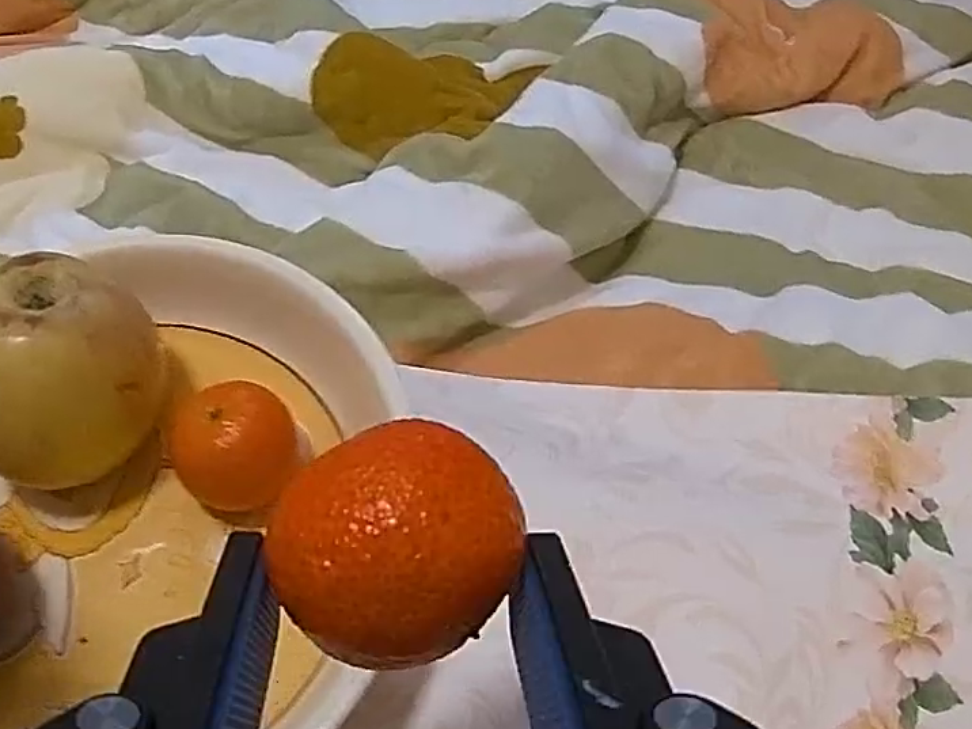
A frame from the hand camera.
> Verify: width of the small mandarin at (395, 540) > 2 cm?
Yes
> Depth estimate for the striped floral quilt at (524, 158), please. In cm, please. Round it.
51
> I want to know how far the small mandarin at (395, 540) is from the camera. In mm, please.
101
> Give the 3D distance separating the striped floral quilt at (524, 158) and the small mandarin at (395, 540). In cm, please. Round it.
45
